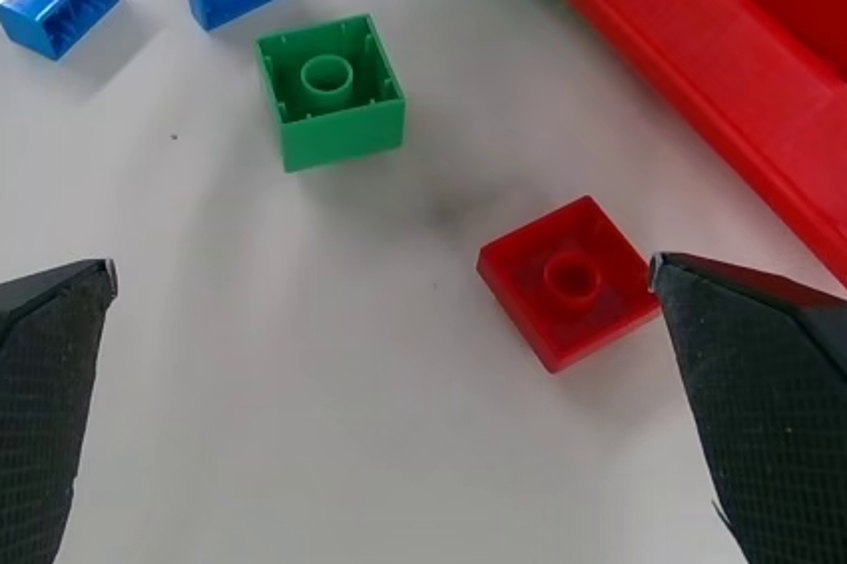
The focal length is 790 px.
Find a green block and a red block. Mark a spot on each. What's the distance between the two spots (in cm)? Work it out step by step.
Green block: pixel (335, 98), depth ≈ 19.7 cm
Red block: pixel (566, 274), depth ≈ 17.8 cm
Difference in the image plane ≈ 6.8 cm
Depth difference = 19.7 - 17.8 = 1.9 cm
Distance = √(difference in the image plane² + depth difference²) = √(6.8² + 1.9²) = 7.1 cm
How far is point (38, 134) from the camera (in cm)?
22.1
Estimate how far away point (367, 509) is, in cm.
16.9
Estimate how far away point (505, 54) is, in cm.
23.7
